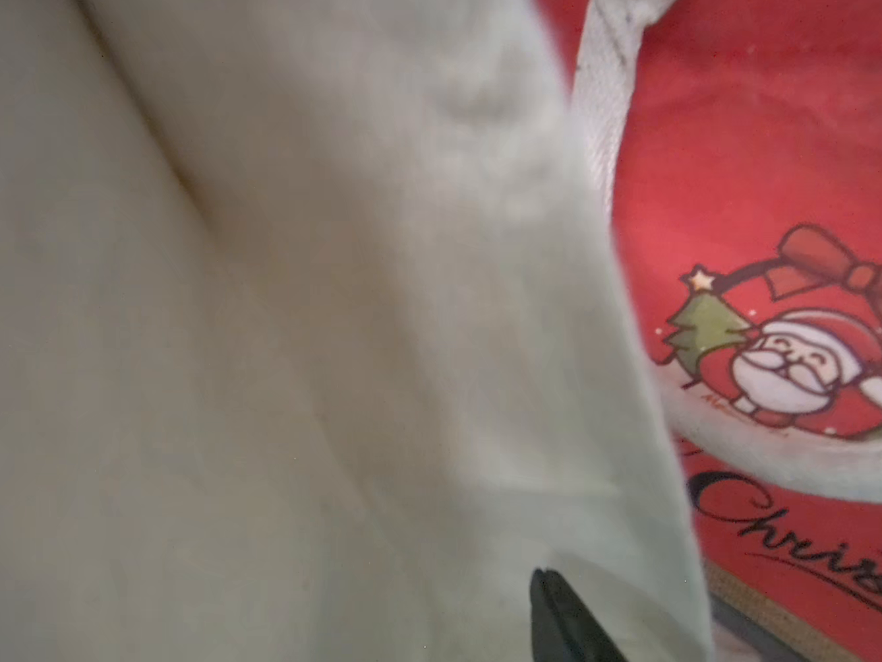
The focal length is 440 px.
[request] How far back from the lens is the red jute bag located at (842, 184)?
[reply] The camera is 126 mm from the red jute bag located at (842, 184).
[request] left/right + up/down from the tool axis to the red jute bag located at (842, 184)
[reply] Move the gripper 118 mm right and 69 mm up.
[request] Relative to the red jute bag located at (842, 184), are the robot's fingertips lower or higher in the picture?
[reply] The robot's fingertips are lower in the picture.
